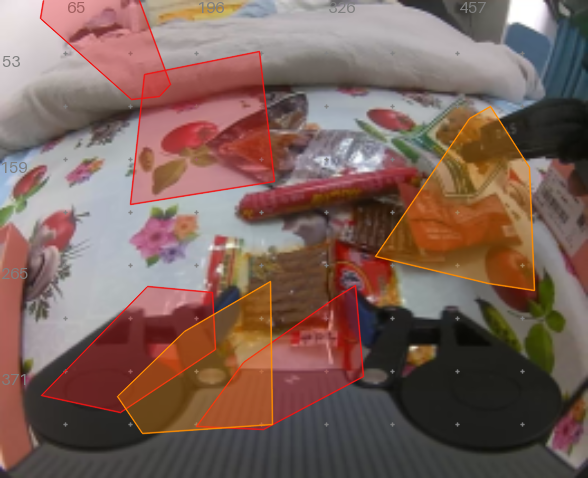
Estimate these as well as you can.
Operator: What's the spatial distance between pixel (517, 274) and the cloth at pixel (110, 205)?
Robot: I get 36.6 cm.
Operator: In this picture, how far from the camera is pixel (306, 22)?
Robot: 43.9 cm.
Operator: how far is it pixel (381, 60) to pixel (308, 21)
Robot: It comes to 21.7 cm.
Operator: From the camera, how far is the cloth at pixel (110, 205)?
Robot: It's 21.1 cm away.
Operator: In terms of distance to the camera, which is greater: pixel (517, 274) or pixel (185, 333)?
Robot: Pixel (517, 274) is farther.
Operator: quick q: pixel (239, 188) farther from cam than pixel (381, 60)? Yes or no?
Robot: No.
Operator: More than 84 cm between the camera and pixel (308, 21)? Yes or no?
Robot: No.
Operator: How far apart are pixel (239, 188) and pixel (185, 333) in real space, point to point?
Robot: It comes to 16.4 cm.
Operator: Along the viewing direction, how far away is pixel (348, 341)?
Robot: About 13.8 cm from the camera.
